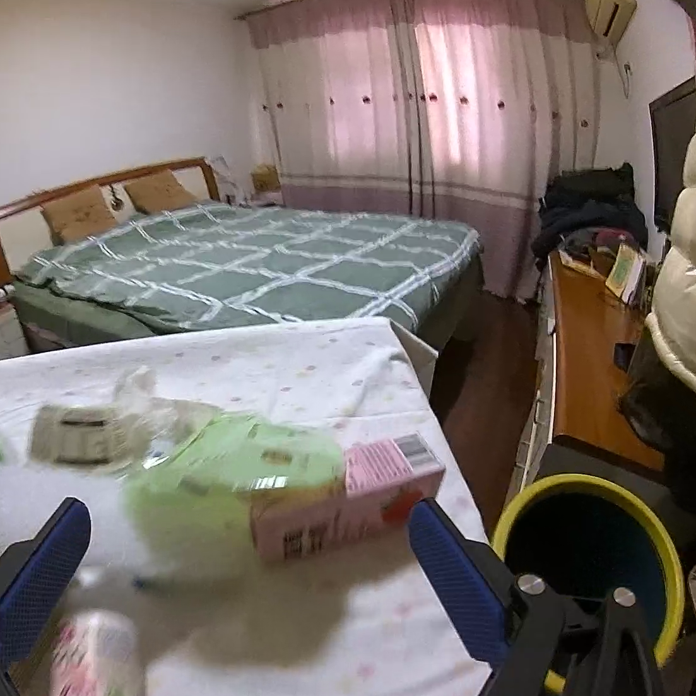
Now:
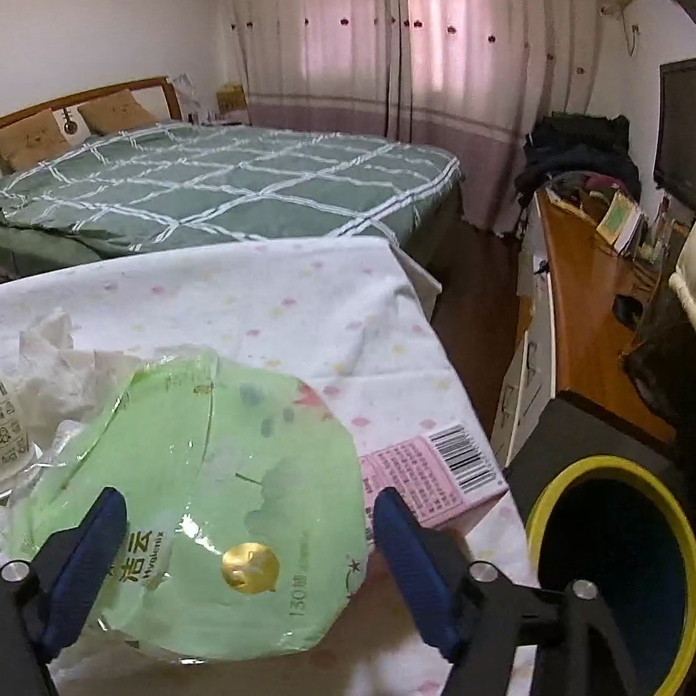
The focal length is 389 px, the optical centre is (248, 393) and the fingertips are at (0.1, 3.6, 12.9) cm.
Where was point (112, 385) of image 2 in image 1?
[190, 418]
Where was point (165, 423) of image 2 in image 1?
[227, 444]
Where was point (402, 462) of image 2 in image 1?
[374, 452]
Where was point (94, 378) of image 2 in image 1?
[176, 417]
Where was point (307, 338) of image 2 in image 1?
[324, 392]
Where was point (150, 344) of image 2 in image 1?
[210, 395]
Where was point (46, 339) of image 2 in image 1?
[137, 387]
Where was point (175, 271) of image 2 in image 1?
[228, 344]
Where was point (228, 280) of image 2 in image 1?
[268, 352]
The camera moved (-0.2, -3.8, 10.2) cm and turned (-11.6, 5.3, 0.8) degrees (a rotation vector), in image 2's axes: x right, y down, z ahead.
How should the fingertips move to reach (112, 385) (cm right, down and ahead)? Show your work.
In image 1: (190, 418)
Lens distortion: small
Corrected for the turn = (190, 418) rotated by (11.6, -5.3, -0.8) degrees = (152, 340)
Shift in y = 340 − 385 = -45 px
Pixels from centre = 340 − 393 = -53 px
Depth = (focal length × move down − pixels from centre × move ahead) / shift = (389 × (-3.8) − (-53) × 10.2) / (-45) = (-1478.2 − (-540.6)) / (-45) = -937.6 / (-45) = 20.8 cm
Right of the camera ≈ -7.6 cm
Down from the camera ≈ -0.5 cm
Offset = (right, down, depth) − fingertips = (-7.6, -0.5, 20.8) − (0.1, 3.6, 12.9) = (-7.7, -4.1, 7.9) cm
Between the fingers? no
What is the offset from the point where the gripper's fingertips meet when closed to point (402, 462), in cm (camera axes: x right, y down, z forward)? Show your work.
In image 1: (374, 452)
Lens distortion: small
Corrected for the turn = (374, 452) rotated by (11.6, -5.3, -0.8) degrees = (334, 371)
Shift in y = 371 − 462 = -91 px
Pixels from centre = 371 − 393 = -22 px
Depth = (focal length × move down − pixels from centre × move ahead) / shift = (389 × (-3.8) − (-22) × 10.2) / (-91) = (-1478.2 − (-224.4)) / (-91) = -1253.8 / (-91) = 13.8 cm
Right of the camera ≈ 5.9 cm
Down from the camera ≈ 2.6 cm
Offset = (right, down, depth) − fingertips = (5.9, 2.6, 13.8) − (0.1, 3.6, 12.9) = (5.8, -1.0, 0.9) cm
Between the fingers? no
